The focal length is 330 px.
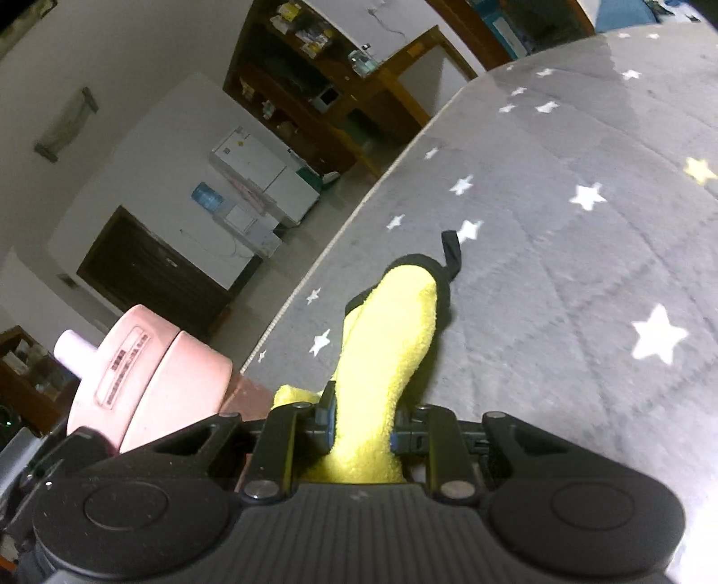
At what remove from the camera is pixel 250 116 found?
359.0 cm

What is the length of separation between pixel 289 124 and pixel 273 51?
118.6 cm

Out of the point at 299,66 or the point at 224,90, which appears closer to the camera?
the point at 299,66

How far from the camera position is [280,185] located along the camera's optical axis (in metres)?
3.814

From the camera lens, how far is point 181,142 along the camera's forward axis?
3118 mm

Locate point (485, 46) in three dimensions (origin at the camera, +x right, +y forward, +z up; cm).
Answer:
(78.5, 150.1, 168.0)

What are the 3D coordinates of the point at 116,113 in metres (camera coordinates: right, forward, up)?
(-2.228, 2.007, 1.805)

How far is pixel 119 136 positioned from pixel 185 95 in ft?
2.710

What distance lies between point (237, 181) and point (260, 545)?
4.340 m

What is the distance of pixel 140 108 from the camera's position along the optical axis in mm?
2229

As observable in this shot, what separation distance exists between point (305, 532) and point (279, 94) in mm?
3980

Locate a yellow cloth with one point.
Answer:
[386, 360]

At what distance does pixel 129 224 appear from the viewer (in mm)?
3127

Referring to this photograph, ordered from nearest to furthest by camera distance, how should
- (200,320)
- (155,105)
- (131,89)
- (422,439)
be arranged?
(422,439), (131,89), (155,105), (200,320)

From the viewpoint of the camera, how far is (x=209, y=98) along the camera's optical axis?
2933 mm

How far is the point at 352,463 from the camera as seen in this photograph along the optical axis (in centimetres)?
9.2

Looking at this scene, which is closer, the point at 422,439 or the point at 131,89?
the point at 422,439

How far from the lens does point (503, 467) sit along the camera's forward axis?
66 millimetres
